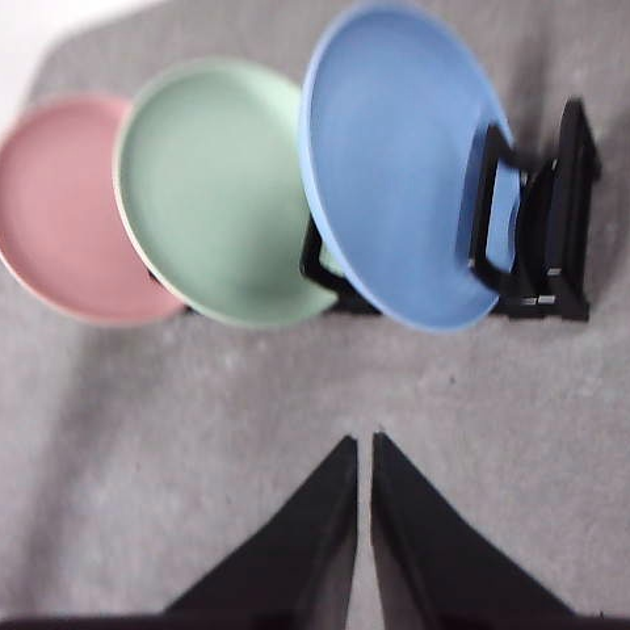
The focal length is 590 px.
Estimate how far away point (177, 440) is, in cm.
51.7
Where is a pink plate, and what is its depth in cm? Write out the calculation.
Pixel: (53, 219)
Edge pixels: (42, 107), (100, 324)
Apparent size = √((100 - 42)² + (324 - 107)²) = 225 px
Real size ≈ 17.9 cm
Distance from the camera = focal length × real size / apparent size = 590 × 17.9 / 225 = 46.9 cm
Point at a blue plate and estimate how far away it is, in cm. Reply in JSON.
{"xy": [399, 101], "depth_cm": 37.1}
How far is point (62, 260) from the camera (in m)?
0.488
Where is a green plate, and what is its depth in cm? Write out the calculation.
Pixel: (210, 196)
Edge pixels: (193, 63), (240, 325)
Apparent size = √((240 - 193)² + (325 - 63)²) = 266 px
Real size ≈ 18.2 cm
Distance from the camera = focal length × real size / apparent size = 590 × 18.2 / 266 = 40.4 cm
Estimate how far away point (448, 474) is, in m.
0.390
